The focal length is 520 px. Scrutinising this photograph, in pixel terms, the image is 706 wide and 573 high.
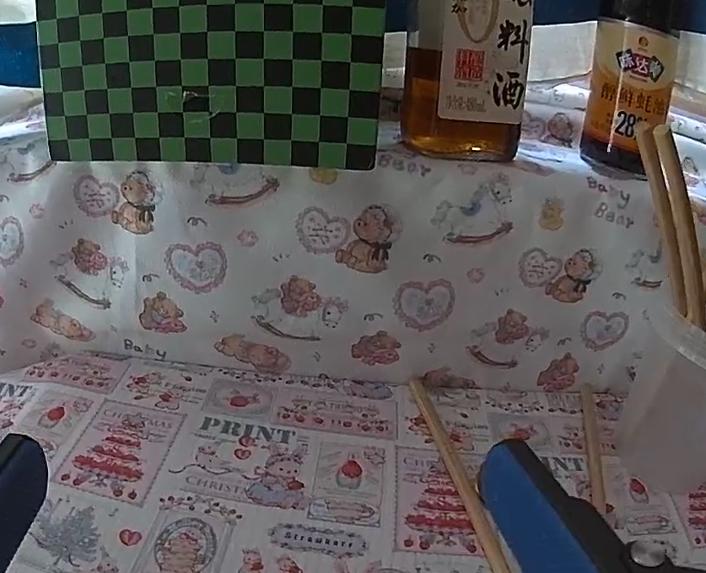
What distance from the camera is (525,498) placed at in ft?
0.303

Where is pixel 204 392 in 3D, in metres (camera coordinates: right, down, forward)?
(-0.091, 0.066, 0.306)

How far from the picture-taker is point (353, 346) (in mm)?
315

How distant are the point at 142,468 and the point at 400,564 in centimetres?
14.0

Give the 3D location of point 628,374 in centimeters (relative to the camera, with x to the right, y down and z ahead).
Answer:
(20.4, 6.2, 33.7)

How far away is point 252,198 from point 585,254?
7.90 inches

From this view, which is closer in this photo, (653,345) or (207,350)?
(653,345)

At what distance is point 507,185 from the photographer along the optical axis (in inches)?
10.85

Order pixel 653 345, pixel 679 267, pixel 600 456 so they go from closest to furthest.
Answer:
pixel 679 267 → pixel 653 345 → pixel 600 456

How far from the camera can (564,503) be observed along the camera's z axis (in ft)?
0.275

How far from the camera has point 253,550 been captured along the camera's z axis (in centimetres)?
21.0

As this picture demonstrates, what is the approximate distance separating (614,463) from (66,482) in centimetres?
31.7

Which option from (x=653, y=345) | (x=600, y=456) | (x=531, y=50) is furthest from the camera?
(x=531, y=50)

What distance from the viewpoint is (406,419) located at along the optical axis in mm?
307

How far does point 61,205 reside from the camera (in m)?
0.268

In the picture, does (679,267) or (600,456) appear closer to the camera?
(679,267)

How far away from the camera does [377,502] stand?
0.806 feet

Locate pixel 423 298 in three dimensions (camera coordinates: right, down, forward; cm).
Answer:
(4.1, 0.7, 30.1)

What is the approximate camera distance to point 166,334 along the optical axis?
0.308 m

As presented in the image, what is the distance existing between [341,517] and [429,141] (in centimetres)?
20.4

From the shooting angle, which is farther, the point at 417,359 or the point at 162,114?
the point at 417,359

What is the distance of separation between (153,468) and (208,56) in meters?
0.210

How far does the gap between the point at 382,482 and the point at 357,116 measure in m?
0.184
